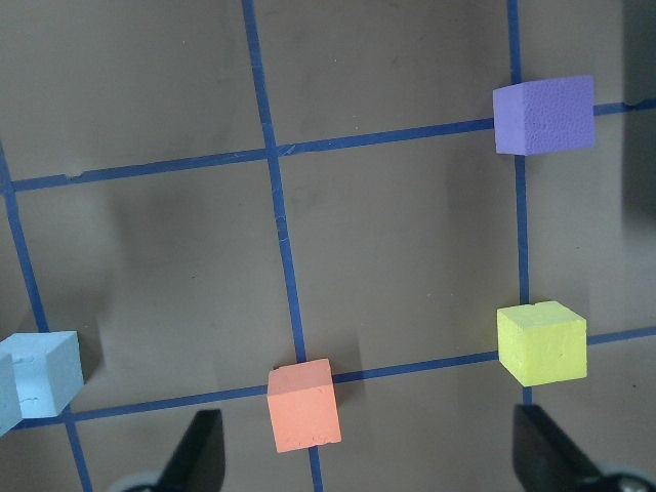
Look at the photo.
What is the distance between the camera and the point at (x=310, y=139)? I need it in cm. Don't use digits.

forty-five centimetres

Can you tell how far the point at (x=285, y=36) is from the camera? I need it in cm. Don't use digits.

forty-three centimetres

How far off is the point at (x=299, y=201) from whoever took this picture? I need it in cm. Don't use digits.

forty-six centimetres

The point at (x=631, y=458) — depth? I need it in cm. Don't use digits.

fifty-four centimetres

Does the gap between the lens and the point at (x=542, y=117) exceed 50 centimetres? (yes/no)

no

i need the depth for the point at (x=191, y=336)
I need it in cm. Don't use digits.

forty-eight centimetres

